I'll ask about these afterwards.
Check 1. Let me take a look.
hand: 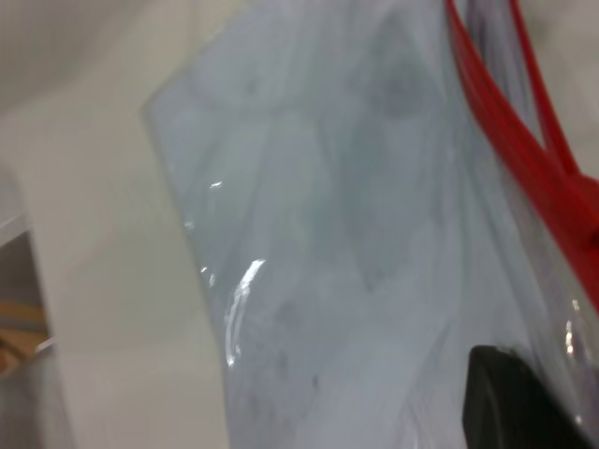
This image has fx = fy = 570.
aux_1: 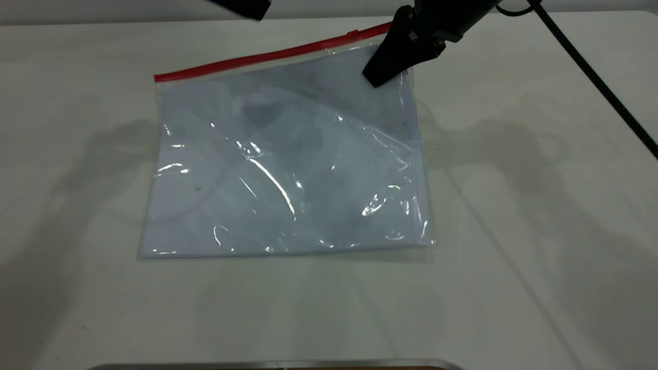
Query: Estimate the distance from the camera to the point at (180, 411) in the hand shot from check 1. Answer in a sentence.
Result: The camera is separated from the point at (180, 411) in the hand shot from check 1 by 314 millimeters.
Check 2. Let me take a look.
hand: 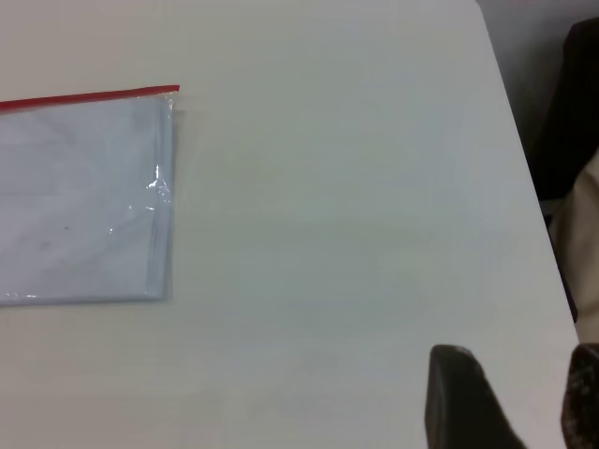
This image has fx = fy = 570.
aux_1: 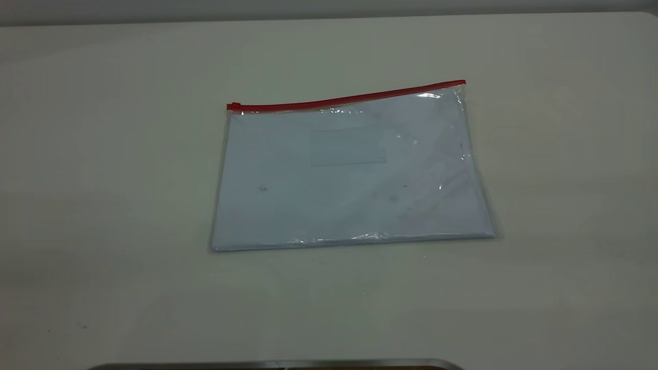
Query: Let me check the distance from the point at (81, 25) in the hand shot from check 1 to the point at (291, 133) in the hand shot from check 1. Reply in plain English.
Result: Straight-line distance, the point at (81, 25) in the hand shot from check 1 to the point at (291, 133) in the hand shot from check 1: 212 millimeters.
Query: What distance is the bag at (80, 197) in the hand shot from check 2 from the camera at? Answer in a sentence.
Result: The range from the camera to the bag at (80, 197) in the hand shot from check 2 is 555 millimeters.
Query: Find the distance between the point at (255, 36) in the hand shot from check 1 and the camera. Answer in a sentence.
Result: The depth of the point at (255, 36) in the hand shot from check 1 is 360 millimeters.
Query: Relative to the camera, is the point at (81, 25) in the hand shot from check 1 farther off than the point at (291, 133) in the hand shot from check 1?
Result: yes
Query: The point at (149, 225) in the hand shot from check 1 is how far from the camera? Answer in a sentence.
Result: The distance from the camera to the point at (149, 225) in the hand shot from check 1 is 356 millimeters.
